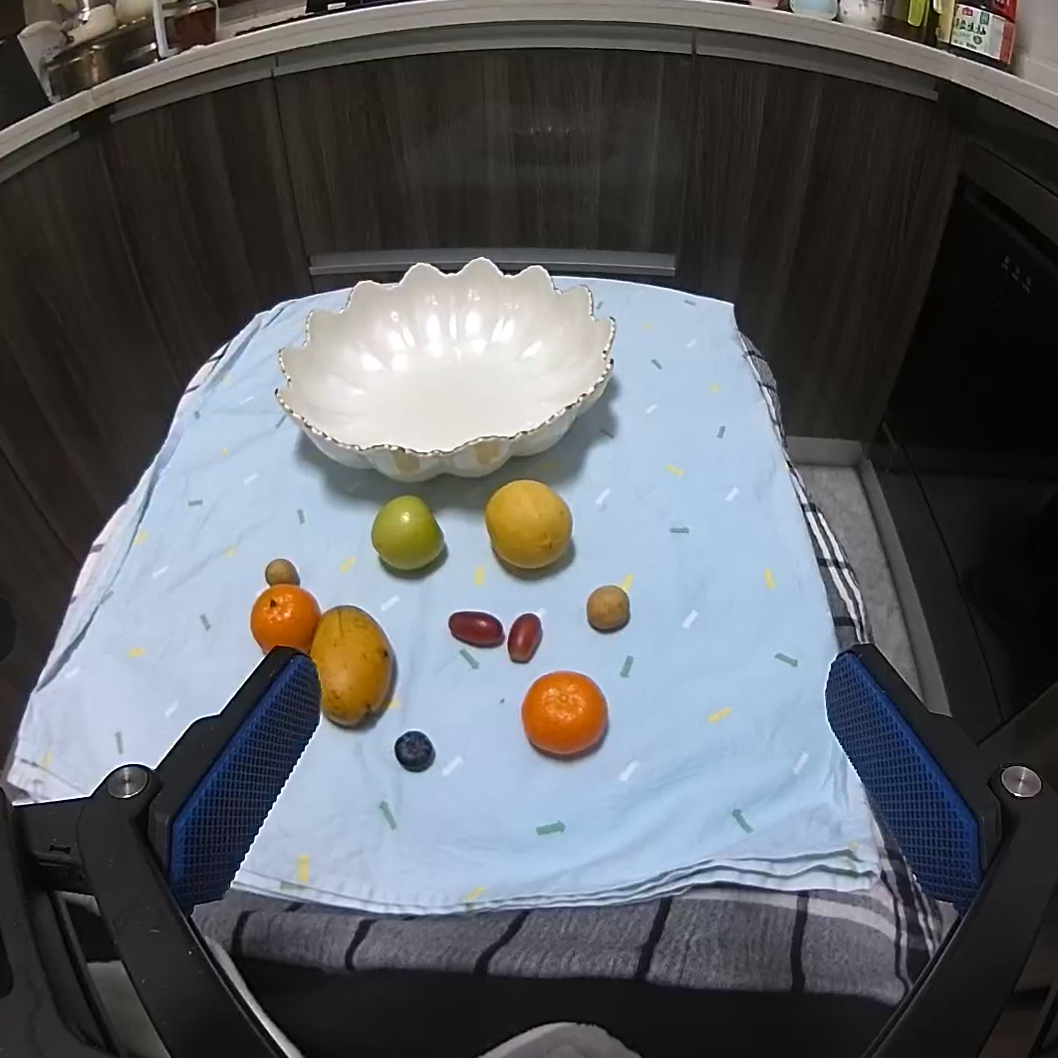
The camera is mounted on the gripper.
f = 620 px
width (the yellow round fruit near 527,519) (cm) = 5.4
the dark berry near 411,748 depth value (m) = 0.301
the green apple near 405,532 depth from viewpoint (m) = 0.382
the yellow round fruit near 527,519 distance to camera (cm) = 37.9
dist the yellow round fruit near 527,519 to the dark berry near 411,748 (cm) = 15.4
